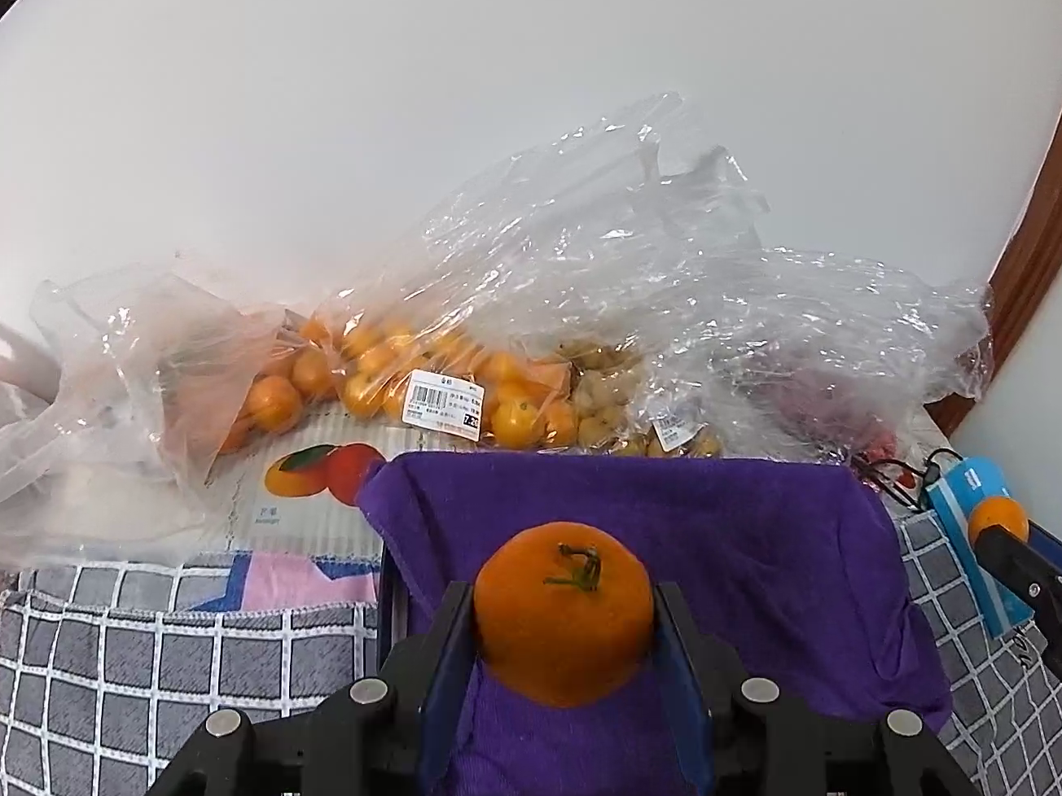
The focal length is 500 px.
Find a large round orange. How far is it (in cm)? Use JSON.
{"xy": [563, 599], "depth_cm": 9.8}
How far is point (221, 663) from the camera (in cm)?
20.4
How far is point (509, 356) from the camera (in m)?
0.334
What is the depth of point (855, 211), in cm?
35.7
